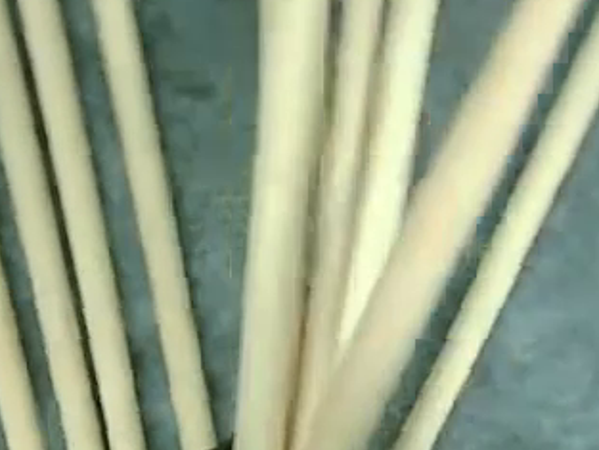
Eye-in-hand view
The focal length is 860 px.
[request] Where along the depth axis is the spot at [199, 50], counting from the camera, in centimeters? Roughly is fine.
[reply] The spot at [199, 50] sits about 14 centimeters away.
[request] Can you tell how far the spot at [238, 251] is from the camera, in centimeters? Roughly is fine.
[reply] It's 14 centimeters away.
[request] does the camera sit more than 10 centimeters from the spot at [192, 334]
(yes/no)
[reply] Yes
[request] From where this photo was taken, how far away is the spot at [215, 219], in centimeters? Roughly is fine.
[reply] The camera is 14 centimeters from the spot at [215, 219].
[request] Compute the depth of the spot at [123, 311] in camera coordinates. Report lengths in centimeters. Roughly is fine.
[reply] The spot at [123, 311] sits about 15 centimeters away.
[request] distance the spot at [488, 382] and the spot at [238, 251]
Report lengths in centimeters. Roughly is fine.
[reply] They're about 5 centimeters apart.
